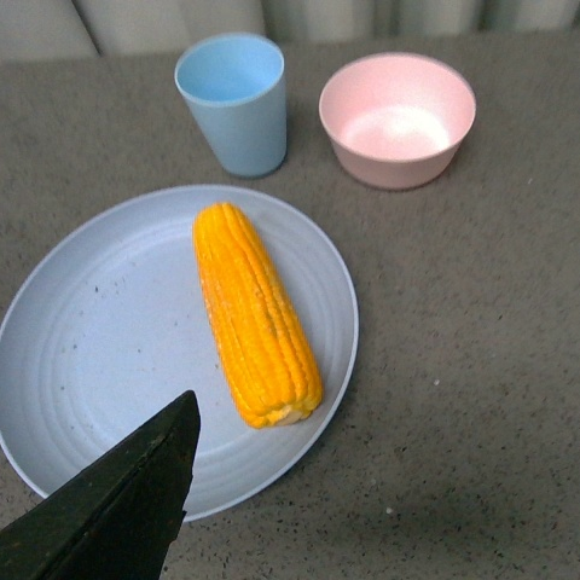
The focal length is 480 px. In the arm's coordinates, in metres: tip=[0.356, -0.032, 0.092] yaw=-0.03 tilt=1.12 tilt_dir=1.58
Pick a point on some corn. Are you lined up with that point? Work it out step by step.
Corn: pixel (267, 359)
Going straight down, the gripper lands at: (380, 536)
Offset right in the image ≈ -0.059 m
Offset up in the image ≈ 0.079 m
Image right, in the arm's axes = (cos(yaw), sin(yaw)) = (cos(-0.03), sin(-0.03)) = (1.000, -0.030)
Image up, in the arm's axes = (-sin(yaw), cos(yaw)) = (0.030, 1.000)
Move = offset right × image right + offset up × image up = -0.059 × (1.000, -0.030) + 0.079 × (0.030, 1.000) = (-0.057, 0.081) m
New position = tip + move = (0.356, -0.032) + (-0.057, 0.081) = (0.299, 0.049) m
Distance to move = √((-0.057)² + 0.081²) = 0.099 m
Lined up (within 0.02 m)? 0.099 ≥ 0.02, so no
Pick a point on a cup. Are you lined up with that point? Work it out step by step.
Cup: pixel (230, 75)
Going straight down, the gripper lands at: (380, 536)
Offset right in the image ≈ -0.108 m
Offset up in the image ≈ 0.309 m
Image right, in the arm's axes = (cos(yaw), sin(yaw)) = (cos(-0.03), sin(-0.03)) = (1.000, -0.030)
Image up, in the arm's axes = (-sin(yaw), cos(yaw)) = (0.030, 1.000)
Move = offset right × image right + offset up × image up = -0.108 × (1.000, -0.030) + 0.309 × (0.030, 1.000) = (-0.099, 0.312) m
New position = tip + move = (0.356, -0.032) + (-0.099, 0.312) = (0.257, 0.280) m
Distance to move = √((-0.099)² + 0.312²) = 0.327 m
Lined up (within 0.02 m)? 0.327 ≥ 0.02, so no
